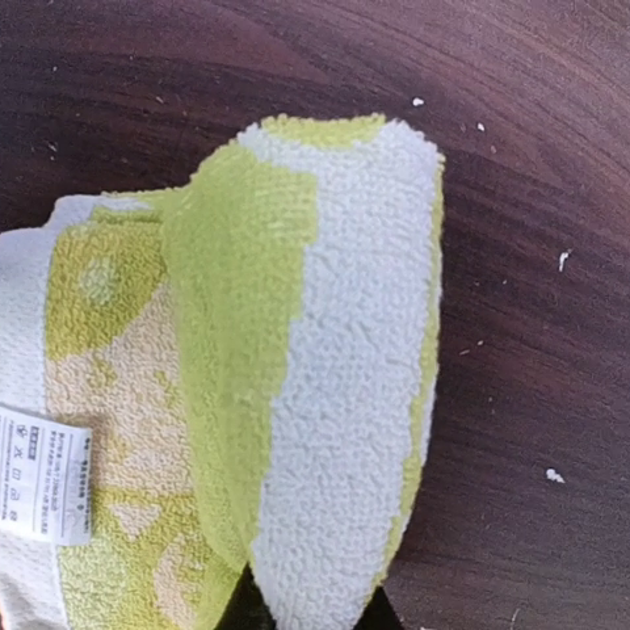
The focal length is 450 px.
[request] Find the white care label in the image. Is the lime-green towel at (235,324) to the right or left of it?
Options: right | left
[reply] right
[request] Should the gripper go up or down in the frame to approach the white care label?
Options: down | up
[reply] up
